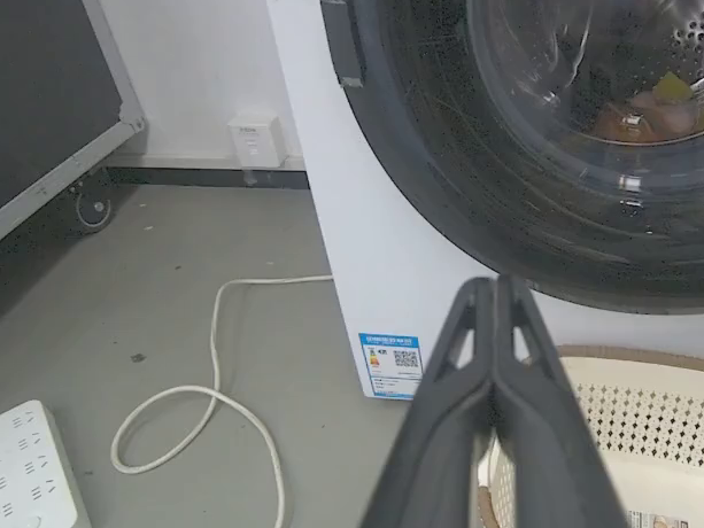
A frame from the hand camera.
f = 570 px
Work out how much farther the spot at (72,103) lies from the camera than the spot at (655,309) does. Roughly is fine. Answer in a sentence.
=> The offset in depth of the spot at (72,103) relative to the spot at (655,309) is 678 millimetres.
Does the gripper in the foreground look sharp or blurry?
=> Blurry
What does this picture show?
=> A gripper points toward the front of a white washing machine, with a cream basket, a white power strip and a loose white cable on the grey floor nearby.
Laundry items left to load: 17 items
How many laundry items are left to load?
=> There are 17 items left to load.
